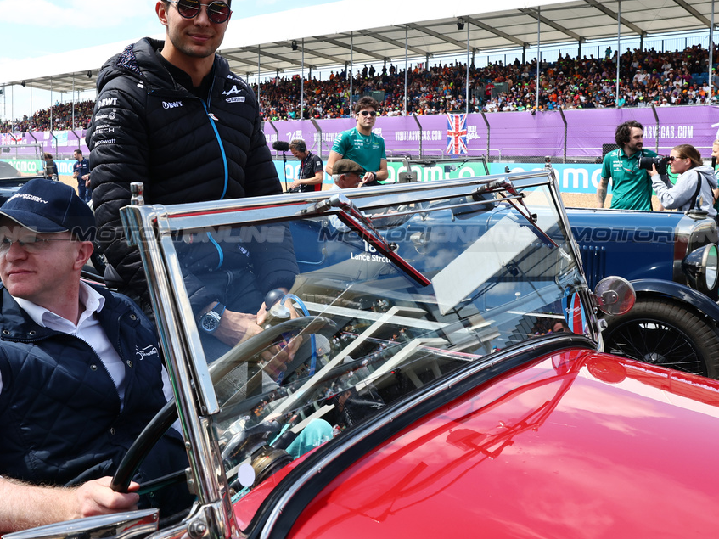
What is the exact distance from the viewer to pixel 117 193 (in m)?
2.07

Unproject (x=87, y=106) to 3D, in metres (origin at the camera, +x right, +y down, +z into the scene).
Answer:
(-14.81, -8.85, 37.30)

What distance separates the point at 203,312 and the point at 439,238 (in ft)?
2.55

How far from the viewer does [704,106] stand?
15664mm

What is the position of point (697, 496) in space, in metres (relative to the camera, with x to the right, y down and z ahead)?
(0.56, 0.38, 1.27)

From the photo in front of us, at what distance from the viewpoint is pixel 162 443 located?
5.69ft

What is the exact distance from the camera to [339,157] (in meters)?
7.22

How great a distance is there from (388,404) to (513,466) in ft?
0.93

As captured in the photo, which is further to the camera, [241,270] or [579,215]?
[579,215]

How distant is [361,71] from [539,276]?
3134 centimetres

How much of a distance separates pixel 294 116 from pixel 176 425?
92.6 ft

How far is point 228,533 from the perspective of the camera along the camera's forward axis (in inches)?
43.0

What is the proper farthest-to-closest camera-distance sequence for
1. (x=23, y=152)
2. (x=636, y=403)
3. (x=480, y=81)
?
(x=480, y=81), (x=23, y=152), (x=636, y=403)

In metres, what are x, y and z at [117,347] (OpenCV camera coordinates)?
(-0.64, 0.21, 1.86)

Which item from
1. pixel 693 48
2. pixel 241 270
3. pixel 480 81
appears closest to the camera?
pixel 241 270

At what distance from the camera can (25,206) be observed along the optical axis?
1.74 metres

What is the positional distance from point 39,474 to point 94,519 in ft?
2.09

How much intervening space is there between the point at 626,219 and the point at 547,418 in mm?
4141

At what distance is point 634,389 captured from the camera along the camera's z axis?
5.69 feet

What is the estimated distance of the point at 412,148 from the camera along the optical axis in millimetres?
20109

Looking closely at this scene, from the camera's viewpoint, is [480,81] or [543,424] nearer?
[543,424]

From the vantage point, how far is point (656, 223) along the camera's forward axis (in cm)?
525

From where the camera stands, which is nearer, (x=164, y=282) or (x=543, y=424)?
(x=164, y=282)
